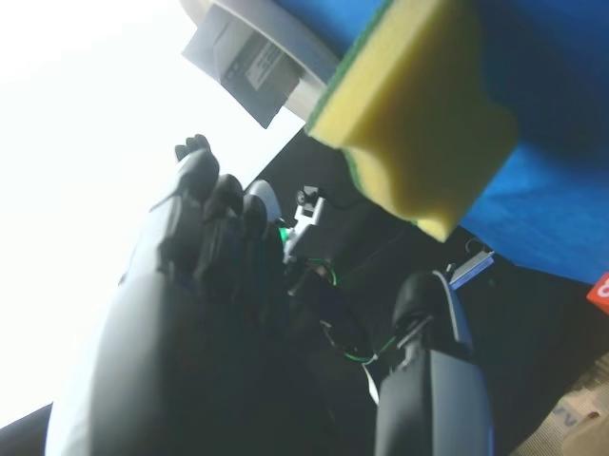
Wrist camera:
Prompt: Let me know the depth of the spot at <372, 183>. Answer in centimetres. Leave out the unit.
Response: 13.7

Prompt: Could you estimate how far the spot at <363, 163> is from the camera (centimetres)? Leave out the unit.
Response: 12.7

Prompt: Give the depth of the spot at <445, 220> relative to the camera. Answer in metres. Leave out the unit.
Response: 0.153

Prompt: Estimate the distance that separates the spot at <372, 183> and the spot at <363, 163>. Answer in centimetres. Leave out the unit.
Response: 1.2

